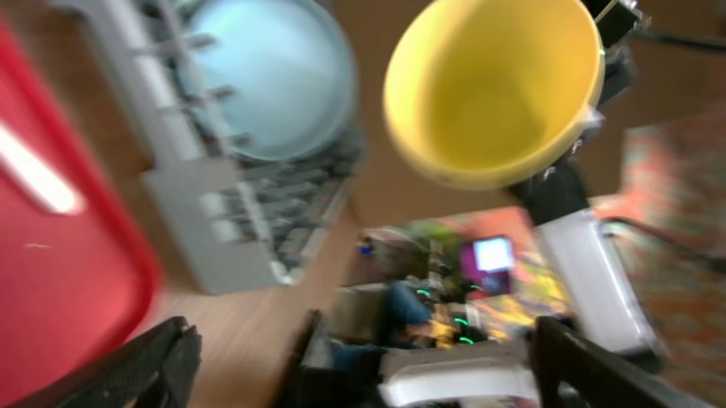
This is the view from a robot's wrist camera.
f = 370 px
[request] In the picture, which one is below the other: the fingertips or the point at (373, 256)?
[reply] The fingertips
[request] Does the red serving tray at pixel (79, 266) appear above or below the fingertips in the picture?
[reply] Above
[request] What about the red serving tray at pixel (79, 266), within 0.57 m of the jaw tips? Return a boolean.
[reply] True
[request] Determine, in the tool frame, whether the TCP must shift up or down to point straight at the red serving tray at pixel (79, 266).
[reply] Down
